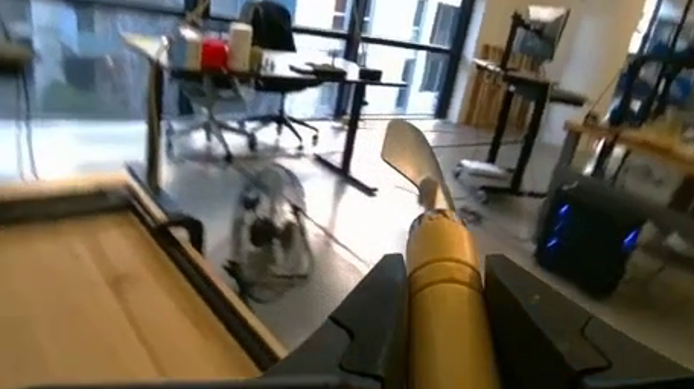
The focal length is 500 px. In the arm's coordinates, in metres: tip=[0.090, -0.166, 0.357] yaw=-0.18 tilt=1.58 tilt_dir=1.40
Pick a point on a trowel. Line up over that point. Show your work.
Trowel: at (437, 257)
Going straight down, the gripper lands at: (452, 272)
Gap right in the image ≈ -0.006 m
Gap up in the image ≈ -0.007 m (as if seen from straight overhead; perspective puts the point's pixel above the landing spot)
Image right, in the arm's axes = (cos(yaw), sin(yaw)) = (cos(-0.18), sin(-0.18)) = (0.984, -0.179)
Image up, in the arm's axes = (-sin(yaw), cos(yaw)) = (0.179, 0.984)
Move = gap right · image right + gap up · image up = -0.006 · (0.984, -0.179) + (-0.007) · (0.179, 0.984) = (-0.007, -0.006) m
New position = tip + move = (0.090, -0.166) + (-0.007, -0.006) = (0.083, -0.172) m
Distance to move = √((-0.007)² + (-0.006)²) = 0.009 m
Lined up before the move (within 0.02 m)? 0.009 < 0.02, so yes
